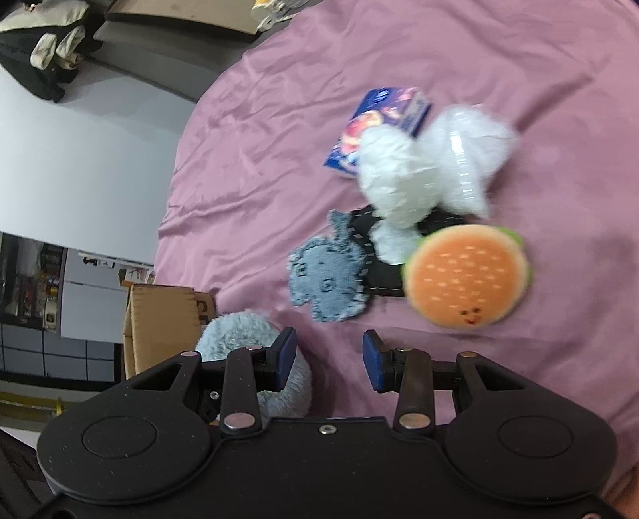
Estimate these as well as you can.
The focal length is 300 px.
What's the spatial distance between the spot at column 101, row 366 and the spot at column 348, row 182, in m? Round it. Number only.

3.31

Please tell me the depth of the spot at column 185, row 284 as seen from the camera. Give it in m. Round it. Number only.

0.40

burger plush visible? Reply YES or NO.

YES

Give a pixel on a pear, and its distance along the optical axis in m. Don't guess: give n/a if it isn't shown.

n/a

